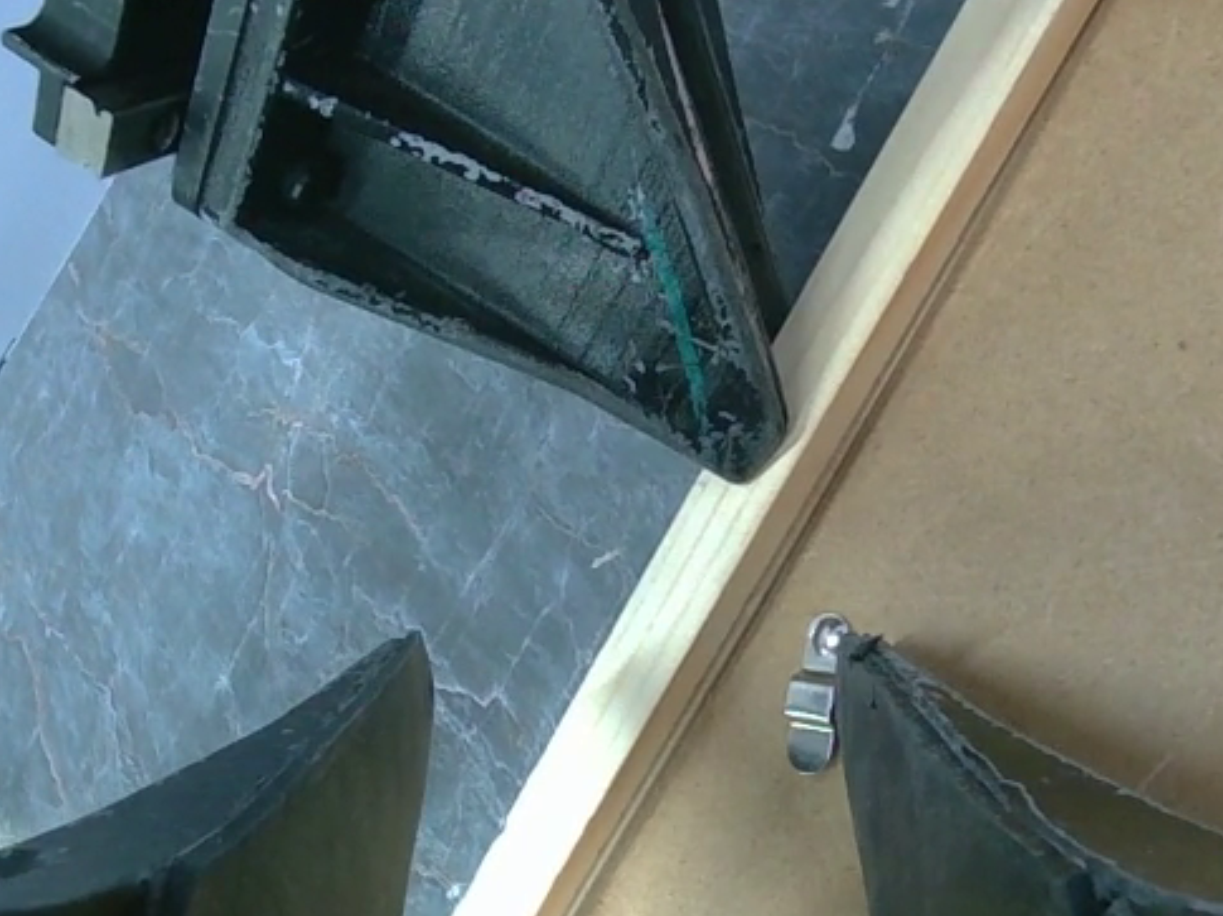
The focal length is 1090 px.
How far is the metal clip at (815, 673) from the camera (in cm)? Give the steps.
Real size ≈ 2.3 cm
Opposite edges: (805, 773), (822, 613)
Size in pixels = √((822 − 805)² + (773 − 613)²) = 161 px
Depth = focal length × real size ÷ size in pixels = 1090 × 2.3 ÷ 161 = 15.6 cm
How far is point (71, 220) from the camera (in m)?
0.471
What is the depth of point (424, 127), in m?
0.137
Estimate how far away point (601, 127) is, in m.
0.135
